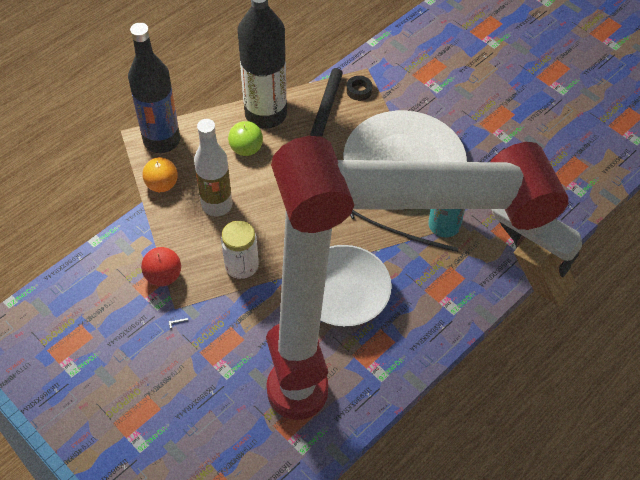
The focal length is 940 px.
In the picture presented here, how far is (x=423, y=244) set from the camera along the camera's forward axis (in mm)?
1765

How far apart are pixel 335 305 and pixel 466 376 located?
3.021ft

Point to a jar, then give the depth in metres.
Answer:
[240, 249], 1.635 metres

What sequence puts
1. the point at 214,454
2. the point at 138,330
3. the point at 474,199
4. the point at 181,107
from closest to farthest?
the point at 474,199
the point at 214,454
the point at 138,330
the point at 181,107

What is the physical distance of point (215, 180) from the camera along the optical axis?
1701 millimetres

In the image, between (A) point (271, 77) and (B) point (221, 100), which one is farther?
(B) point (221, 100)

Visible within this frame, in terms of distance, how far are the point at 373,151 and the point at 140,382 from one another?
65.2 cm

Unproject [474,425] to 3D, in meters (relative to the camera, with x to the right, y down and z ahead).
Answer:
(0.399, 0.479, 2.421)

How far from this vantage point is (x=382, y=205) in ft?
3.72

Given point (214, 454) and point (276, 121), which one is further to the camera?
point (276, 121)

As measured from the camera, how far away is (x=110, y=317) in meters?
1.67

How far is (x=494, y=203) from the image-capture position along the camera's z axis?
3.902 feet

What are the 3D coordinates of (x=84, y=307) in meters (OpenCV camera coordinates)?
(-0.423, 0.121, 1.683)

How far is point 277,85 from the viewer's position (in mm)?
1823

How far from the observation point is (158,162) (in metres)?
1.79

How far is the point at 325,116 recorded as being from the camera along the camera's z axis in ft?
6.25

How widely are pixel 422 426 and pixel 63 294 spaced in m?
1.09

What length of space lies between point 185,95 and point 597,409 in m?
1.58
